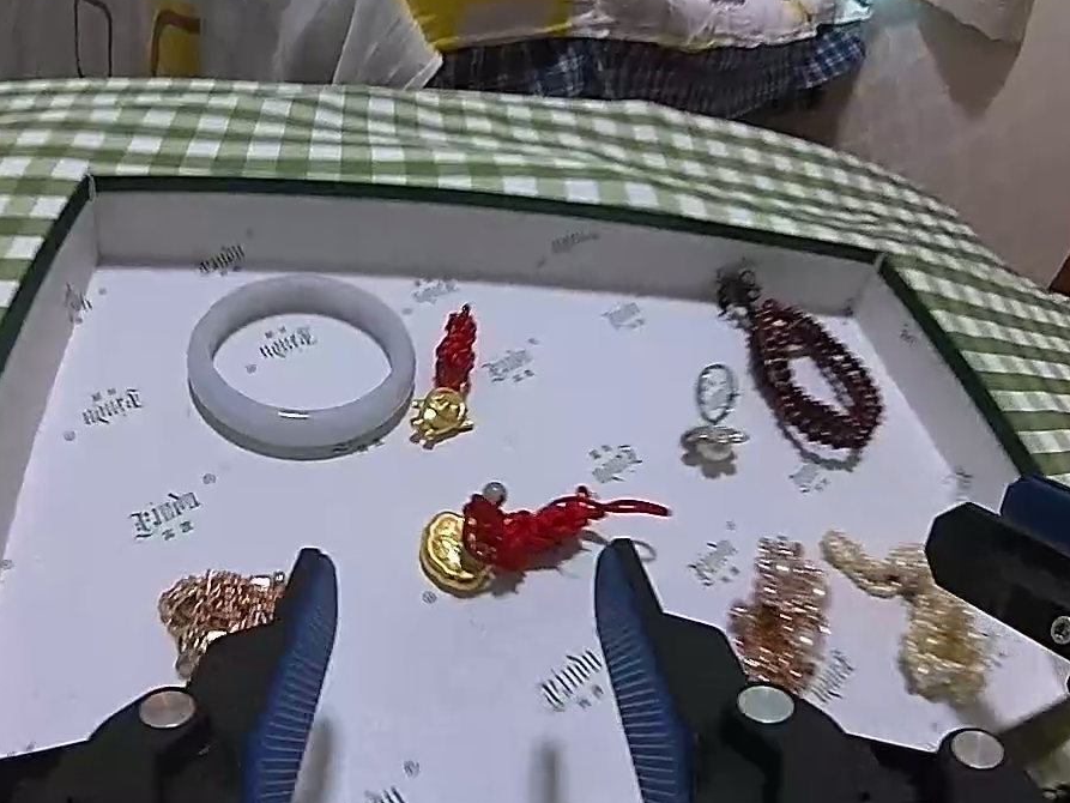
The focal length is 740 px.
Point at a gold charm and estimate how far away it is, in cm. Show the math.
Position in the image: (447, 563)
Edges: (430, 520), (468, 594)
Apparent size = sqrt((468 - 430)**2 + (594 - 520)**2) = 83 px
True size ~ 2.1 cm
Depth = focal length * true size / apparent size = 740 * 2.1 / 83 = 18.7 cm
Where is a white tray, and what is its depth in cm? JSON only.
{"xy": [467, 742], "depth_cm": 15.0}
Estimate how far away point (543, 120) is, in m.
0.437
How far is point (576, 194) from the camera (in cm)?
32.3
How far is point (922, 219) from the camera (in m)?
0.497
